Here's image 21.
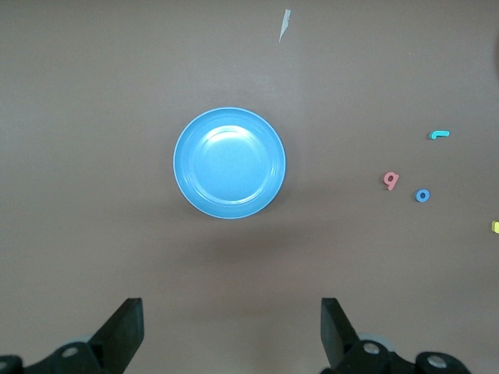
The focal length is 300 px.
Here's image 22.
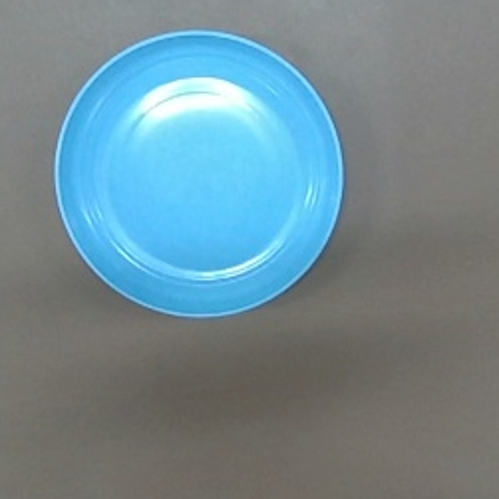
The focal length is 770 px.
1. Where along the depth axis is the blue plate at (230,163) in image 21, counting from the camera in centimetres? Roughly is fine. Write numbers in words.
fifty-five centimetres
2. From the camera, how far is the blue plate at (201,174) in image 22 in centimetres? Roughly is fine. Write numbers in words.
fifty-five centimetres
